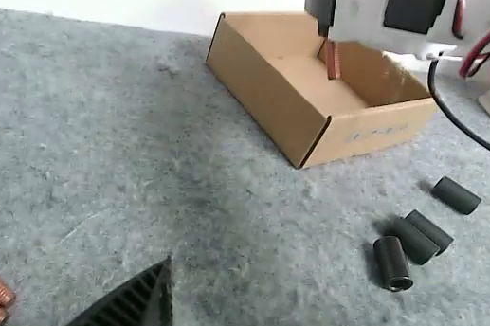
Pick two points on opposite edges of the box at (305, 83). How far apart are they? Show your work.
True size ≈ 19.3 cm
Edges: (219, 18), (388, 146)
Apparent size = √((388 - 219)² + (146 - 18)²) = 212 px
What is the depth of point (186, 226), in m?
0.28
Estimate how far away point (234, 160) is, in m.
0.33
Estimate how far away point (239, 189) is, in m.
0.31
